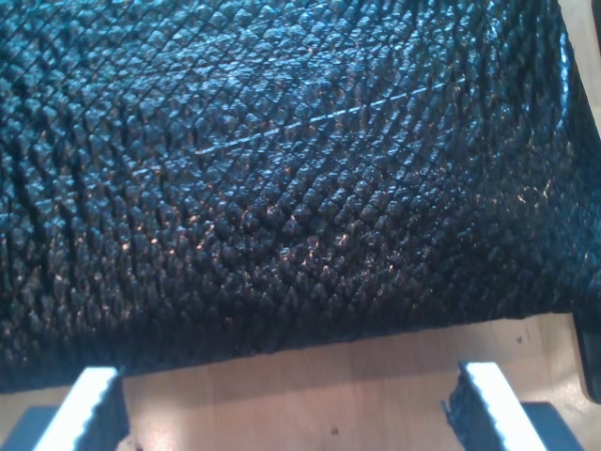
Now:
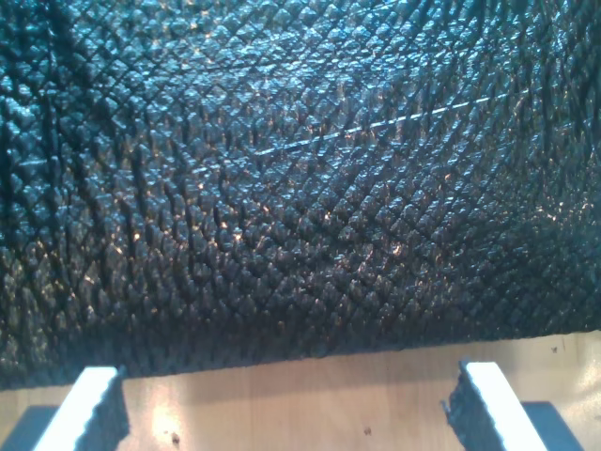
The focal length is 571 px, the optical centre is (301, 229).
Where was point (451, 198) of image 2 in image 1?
[393, 187]
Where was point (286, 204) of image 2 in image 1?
[229, 201]
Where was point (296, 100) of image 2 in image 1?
[235, 99]
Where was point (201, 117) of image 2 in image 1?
[140, 120]
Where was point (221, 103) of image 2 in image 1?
[159, 106]
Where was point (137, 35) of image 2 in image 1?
[74, 44]
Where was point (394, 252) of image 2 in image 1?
[339, 243]
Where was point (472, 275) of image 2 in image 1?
[418, 262]
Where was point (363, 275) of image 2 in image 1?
[309, 267]
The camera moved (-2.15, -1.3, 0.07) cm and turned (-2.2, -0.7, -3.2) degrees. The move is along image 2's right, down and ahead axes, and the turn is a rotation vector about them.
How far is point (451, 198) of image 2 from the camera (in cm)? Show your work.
In image 1: (393, 187)
Lens distortion: small
Without the rotation = (393, 187) rotated by (2.2, 0.7, 3.2) degrees = (403, 170)
Disparity in x = 403 - 451 = -48 px
Pixels from centre = 403 - 301 = 102 px
Depth = (focal length * move right - pixels from centre * move ahead) / disparity = (571 * (-2.15) - 102 * 0.07) / (-48) = (-1227.65 - 7.14) / (-48) = -1234.79 / (-48) = 25.7 cm
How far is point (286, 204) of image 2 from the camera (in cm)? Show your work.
In image 1: (229, 201)
Lens distortion: small
Without the rotation = (229, 201) rotated by (2.2, 0.7, 3.2) degrees = (238, 175)
Disparity in x = 238 - 286 = -48 px
Pixels from centre = 238 - 301 = -63 px
Depth = (focal length * move right - pixels from centre * move ahead) / disparity = (571 * (-2.15) - (-63) * 0.07) / (-48) = (-1227.65 - (-4.41)) / (-48) = -1223.24 / (-48) = 25.5 cm
